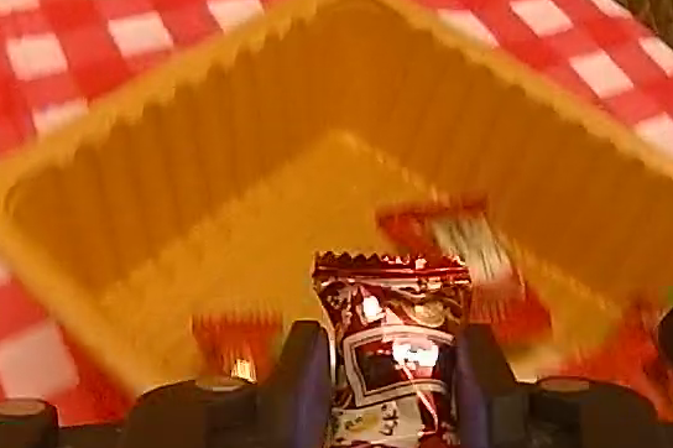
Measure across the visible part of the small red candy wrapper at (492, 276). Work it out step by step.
True size ~ 7.1 cm
Endpoints: (422, 204), (546, 333)
Size in pixels = sqrt((546 - 422)**2 + (333 - 204)**2) = 179 px
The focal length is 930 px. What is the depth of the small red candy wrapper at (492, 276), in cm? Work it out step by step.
Distance = focal length * true size / size in pixels = 930 * 7.1 / 179 = 36.9 cm
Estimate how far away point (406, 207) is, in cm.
36.9
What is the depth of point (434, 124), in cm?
40.7
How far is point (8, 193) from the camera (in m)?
0.283
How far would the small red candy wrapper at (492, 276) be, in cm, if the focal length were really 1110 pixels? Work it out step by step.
Distance = focal length * true size / size in pixels = 1110 * 7.1 / 179 = 44.0 cm
